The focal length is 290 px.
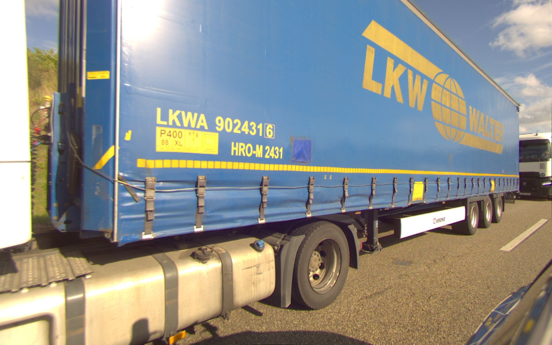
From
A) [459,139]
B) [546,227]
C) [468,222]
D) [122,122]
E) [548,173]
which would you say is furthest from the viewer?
[548,173]

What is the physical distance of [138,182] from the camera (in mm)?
1828

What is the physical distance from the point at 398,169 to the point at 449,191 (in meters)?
2.05

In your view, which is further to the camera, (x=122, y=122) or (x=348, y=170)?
(x=348, y=170)

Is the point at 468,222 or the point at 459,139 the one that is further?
the point at 468,222

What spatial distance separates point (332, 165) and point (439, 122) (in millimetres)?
3359

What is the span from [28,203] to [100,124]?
679 mm

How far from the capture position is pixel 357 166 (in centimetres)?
333

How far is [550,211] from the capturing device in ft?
36.3

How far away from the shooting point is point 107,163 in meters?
1.80

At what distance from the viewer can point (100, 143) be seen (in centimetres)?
179

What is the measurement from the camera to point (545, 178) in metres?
15.8

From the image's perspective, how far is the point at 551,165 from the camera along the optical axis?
15.7 metres

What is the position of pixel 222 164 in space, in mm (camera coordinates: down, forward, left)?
(-39, 2495, 438)

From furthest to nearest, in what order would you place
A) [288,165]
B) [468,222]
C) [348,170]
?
[468,222] > [348,170] > [288,165]

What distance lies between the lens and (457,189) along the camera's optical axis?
583 centimetres

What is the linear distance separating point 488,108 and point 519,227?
330cm

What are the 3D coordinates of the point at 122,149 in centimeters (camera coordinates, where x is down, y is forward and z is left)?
(-12, 177, 93)

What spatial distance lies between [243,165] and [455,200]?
254 inches

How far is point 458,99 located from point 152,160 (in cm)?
631

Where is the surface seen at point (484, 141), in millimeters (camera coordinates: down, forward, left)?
(-695, 7350, -5477)

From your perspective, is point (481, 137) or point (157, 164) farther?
point (481, 137)

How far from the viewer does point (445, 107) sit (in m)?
5.48
